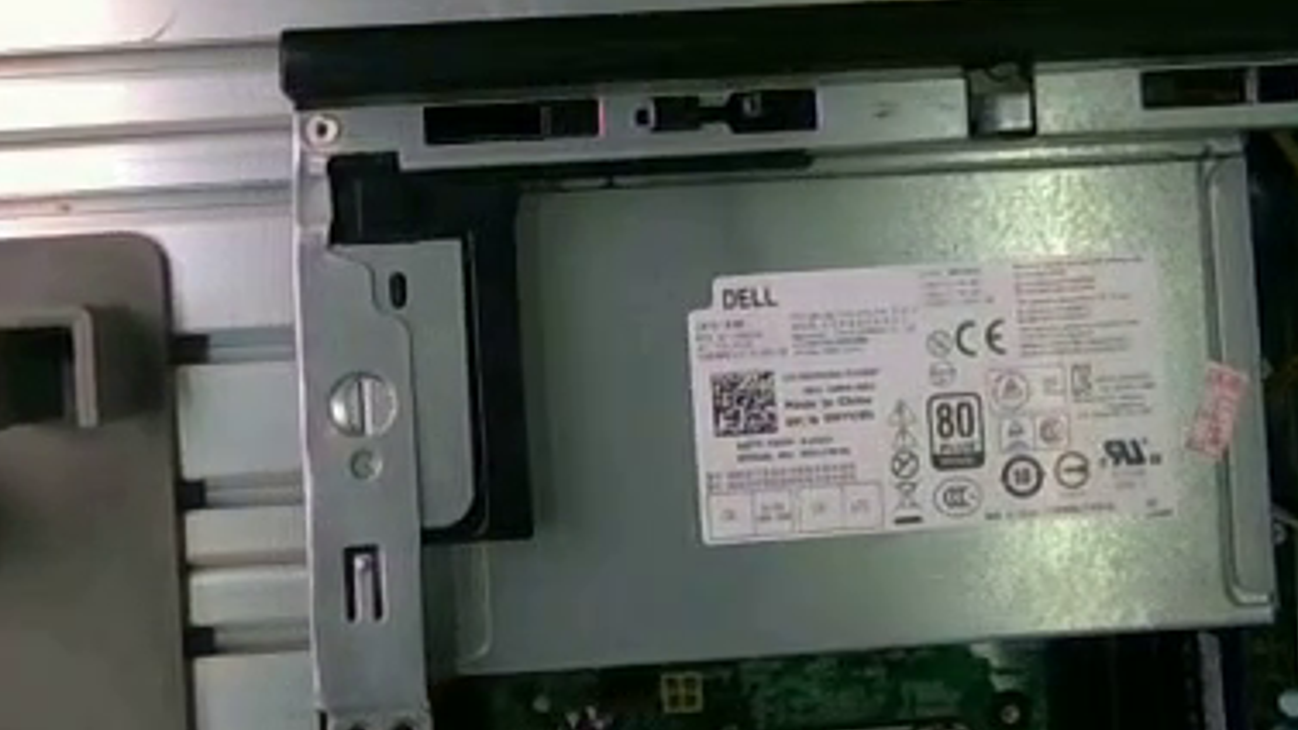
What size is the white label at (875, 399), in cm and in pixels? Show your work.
Physical size ≈ 7.6 cm
Edge pixels: (693, 412), (1161, 381)
Apparent size = √((1161 - 693)² + (412 - 381)²) = 469 px
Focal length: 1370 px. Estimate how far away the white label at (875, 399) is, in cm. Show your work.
Depth = focal length · physical size / apparent size = 1370 · 7.6 / 469 = 22.2 cm
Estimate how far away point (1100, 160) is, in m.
0.219
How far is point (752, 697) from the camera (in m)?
0.355
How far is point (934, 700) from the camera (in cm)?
35.7
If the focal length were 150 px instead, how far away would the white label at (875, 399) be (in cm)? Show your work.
Depth = focal length · physical size / apparent size = 150 · 7.6 / 469 = 2.4 cm
